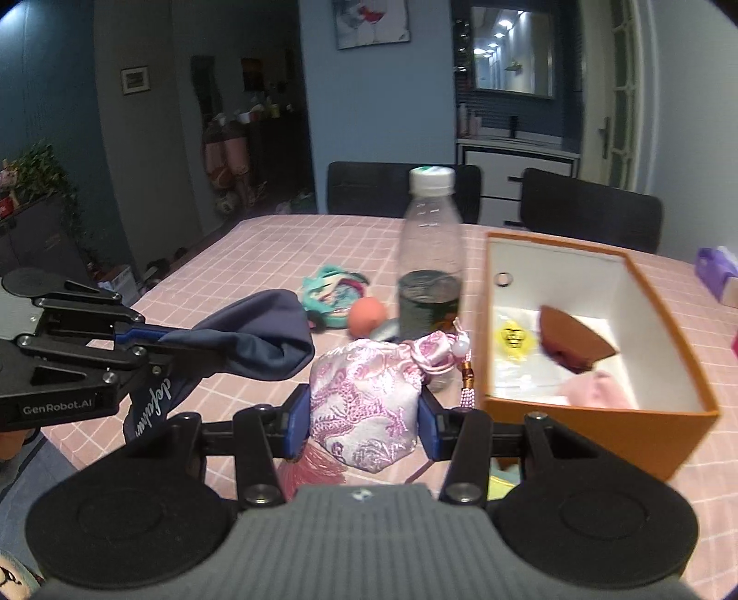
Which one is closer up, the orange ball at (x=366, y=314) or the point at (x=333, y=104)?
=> the orange ball at (x=366, y=314)
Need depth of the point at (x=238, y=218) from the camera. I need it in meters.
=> 2.91 m
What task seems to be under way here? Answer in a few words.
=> Picking up or moving a patterned pouch.
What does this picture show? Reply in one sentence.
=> Two black grippers hold fabric items at a pink tiled-pattern table that has a bottle, an open orange-sided box and other small objects on it.
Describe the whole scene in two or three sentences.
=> A black gripper in the foreground holds a pink and white patterned pouch over a table with a pink tiled pattern, while another gripper at the left holds a dark blue cloth item. On the table are a clear bottle with a white cap, an open box with orange sides and a white interior holding several items, and some other small colourful objects. Behind the table are dark chairs, blue-grey walls and a counter with a mirror above it.
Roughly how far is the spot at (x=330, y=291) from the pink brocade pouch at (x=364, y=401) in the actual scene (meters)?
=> 0.36 m
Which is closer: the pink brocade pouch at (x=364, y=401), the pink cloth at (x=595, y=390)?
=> the pink brocade pouch
